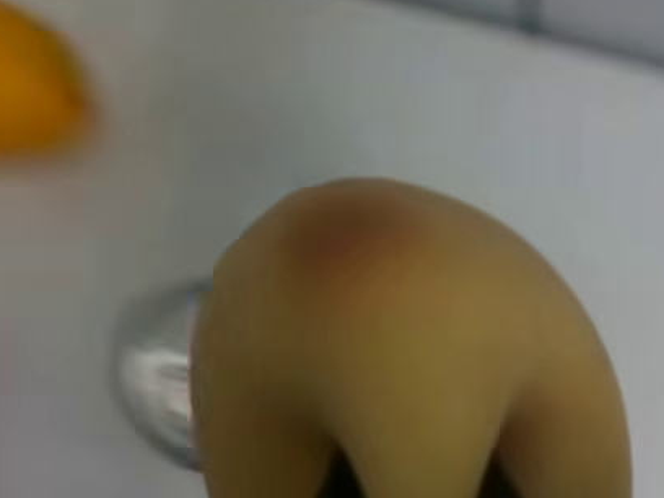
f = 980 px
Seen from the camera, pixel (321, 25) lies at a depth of 38 cm.
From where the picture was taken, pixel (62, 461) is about 37 cm away.
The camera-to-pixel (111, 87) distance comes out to 38 cm.
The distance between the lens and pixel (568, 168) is 36 cm.
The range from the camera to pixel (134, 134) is 38 cm.
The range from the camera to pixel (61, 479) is 37 cm.
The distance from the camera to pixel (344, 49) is 38 cm.
